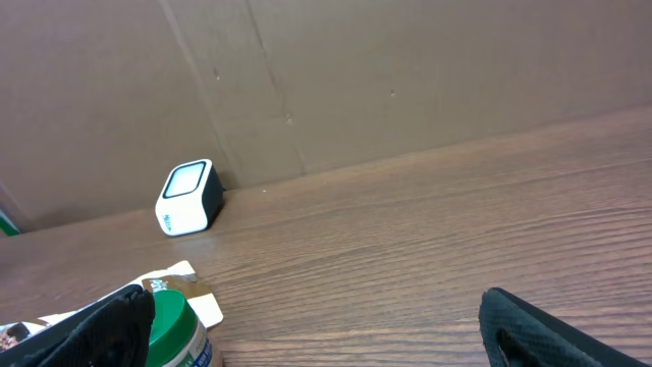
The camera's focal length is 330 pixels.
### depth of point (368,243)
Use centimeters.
It's about 41.2 cm away.

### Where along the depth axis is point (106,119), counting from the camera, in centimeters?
67.9 cm or so.

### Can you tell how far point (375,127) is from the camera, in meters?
Point (375,127) sits about 0.601 m away.

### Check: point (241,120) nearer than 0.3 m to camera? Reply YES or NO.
NO

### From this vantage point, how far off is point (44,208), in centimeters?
Somewhere near 83.0 cm.

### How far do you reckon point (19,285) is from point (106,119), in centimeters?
Close to 34.0 cm.

